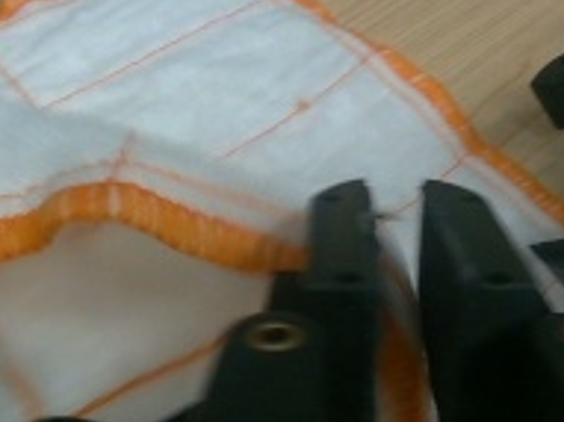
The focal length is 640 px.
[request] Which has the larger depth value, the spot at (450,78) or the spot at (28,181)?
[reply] The spot at (450,78)
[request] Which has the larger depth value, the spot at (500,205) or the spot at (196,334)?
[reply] The spot at (500,205)
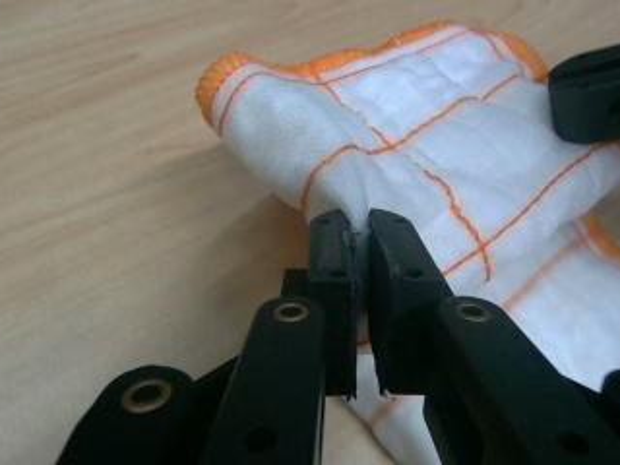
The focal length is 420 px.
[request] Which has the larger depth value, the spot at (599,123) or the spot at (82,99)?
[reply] The spot at (82,99)
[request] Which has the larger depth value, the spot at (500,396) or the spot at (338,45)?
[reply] The spot at (338,45)
